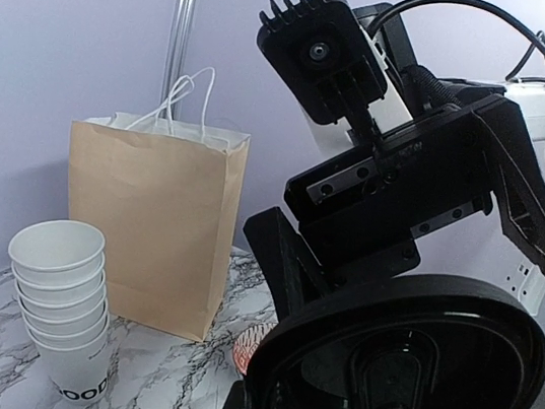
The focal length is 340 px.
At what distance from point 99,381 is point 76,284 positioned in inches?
5.54

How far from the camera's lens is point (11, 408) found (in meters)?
0.254

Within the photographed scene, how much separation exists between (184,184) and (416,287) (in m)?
0.327

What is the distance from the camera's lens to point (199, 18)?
0.707 meters

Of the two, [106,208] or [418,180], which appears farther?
[106,208]

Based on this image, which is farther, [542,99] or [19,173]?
[19,173]

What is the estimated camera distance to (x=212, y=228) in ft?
1.248

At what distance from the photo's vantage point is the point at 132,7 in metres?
0.575

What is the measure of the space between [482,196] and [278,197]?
59.8 cm

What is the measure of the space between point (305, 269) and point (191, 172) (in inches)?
9.26

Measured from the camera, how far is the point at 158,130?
1.457ft

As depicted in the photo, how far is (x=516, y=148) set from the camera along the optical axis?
11.1 centimetres

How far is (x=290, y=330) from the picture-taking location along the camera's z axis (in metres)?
0.076

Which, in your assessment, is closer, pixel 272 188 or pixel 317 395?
pixel 317 395

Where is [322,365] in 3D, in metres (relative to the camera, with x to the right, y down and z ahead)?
(0.015, 0.047, 0.092)

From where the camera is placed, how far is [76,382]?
0.275 m

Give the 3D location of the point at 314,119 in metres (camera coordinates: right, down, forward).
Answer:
(0.018, -0.037, 0.145)

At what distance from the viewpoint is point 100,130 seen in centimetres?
36.2

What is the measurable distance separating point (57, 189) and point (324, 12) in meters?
0.614

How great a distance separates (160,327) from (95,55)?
496 millimetres

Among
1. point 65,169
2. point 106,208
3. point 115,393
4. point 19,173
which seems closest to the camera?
point 115,393

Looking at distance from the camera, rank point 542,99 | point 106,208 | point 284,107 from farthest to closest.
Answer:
point 284,107
point 106,208
point 542,99

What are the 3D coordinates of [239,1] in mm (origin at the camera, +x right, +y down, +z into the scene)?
(-69, -445, 660)
